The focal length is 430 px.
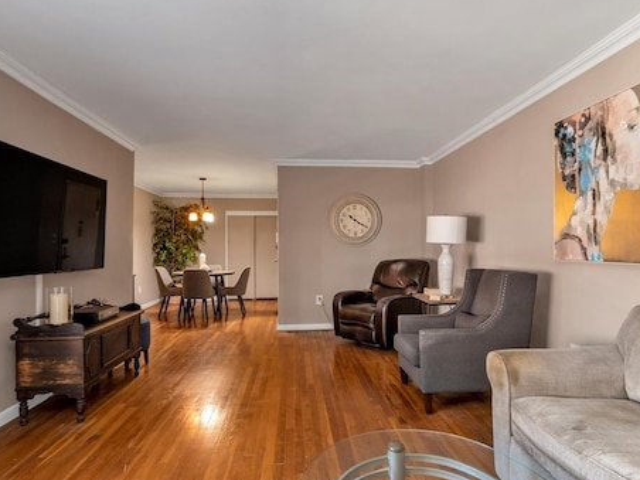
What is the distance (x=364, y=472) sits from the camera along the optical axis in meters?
1.56

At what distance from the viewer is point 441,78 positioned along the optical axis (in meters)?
3.00

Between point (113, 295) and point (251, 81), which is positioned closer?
point (251, 81)

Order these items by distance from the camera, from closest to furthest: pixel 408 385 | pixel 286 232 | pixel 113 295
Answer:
1. pixel 408 385
2. pixel 113 295
3. pixel 286 232

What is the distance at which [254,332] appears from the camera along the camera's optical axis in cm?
572

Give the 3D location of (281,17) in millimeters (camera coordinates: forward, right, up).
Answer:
(2220, -192, 1113)

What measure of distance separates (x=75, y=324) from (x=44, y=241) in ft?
1.98

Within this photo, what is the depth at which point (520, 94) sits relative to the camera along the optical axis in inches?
129

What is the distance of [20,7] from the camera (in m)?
2.18

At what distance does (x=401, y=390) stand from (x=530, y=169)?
2000 millimetres

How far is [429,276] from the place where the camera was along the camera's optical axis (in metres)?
5.39

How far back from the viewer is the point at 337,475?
153 centimetres

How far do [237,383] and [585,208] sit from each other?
289cm

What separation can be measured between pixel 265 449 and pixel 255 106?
2.57 meters

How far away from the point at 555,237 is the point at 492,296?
24.7 inches

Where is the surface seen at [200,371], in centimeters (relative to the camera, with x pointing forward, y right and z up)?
(392, -109, -121)

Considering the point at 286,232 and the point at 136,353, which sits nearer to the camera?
the point at 136,353

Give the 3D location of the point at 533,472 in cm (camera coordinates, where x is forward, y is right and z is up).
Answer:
(157, 81, -89)

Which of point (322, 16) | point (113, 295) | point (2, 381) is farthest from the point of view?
point (113, 295)

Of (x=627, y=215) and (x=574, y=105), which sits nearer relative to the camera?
(x=627, y=215)

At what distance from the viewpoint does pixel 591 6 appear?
211cm

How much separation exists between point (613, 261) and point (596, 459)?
146 centimetres

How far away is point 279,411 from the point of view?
292cm
